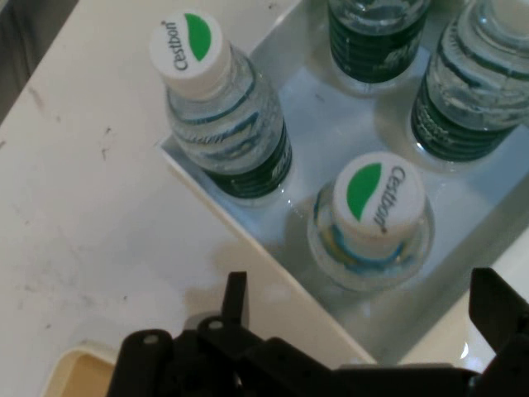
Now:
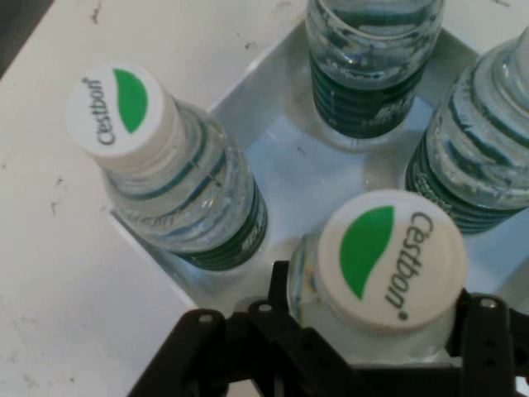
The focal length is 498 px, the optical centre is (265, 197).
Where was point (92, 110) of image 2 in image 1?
[170, 44]
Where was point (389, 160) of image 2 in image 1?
[397, 105]
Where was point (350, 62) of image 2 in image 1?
[363, 10]
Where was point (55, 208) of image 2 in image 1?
[105, 154]
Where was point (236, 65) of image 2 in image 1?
[260, 24]
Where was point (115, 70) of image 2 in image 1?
[185, 15]
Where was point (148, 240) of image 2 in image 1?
[197, 162]
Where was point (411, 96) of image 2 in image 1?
[414, 43]
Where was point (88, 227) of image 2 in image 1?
[135, 169]
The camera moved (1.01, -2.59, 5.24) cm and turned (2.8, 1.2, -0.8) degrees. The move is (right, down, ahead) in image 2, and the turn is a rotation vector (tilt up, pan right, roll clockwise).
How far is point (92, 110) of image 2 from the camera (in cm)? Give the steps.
In image 1: (170, 44)
Lens distortion: small
With the camera's turn undone = (170, 44) rotated by (-2.8, -1.2, 0.8) degrees = (162, 68)
Disparity in x = 162 - 92 = 70 px
Pixels from centre = 162 - 265 = -103 px
Depth = (focal length * move right - pixels from centre * move ahead) / disparity = (498 * 1.01 - (-103) * 5.24) / 70 = (502.98 - (-539.72)) / 70 = 1042.7 / 70 = 14.9 cm
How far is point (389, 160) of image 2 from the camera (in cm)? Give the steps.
In image 1: (397, 105)
Lens distortion: small
With the camera's turn undone = (397, 105) rotated by (-2.8, -1.2, 0.8) degrees = (386, 132)
Disparity in y = 132 - 160 = -28 px
Pixels from centre = 132 - 197 = -65 px
Depth = (focal length * move down - pixels from centre * move ahead) / disparity = (498 * (-2.59) - (-65) * 5.24) / (-28) = (-1289.82 - (-340.6)) / (-28) = -949.22 / (-28) = 33.9 cm
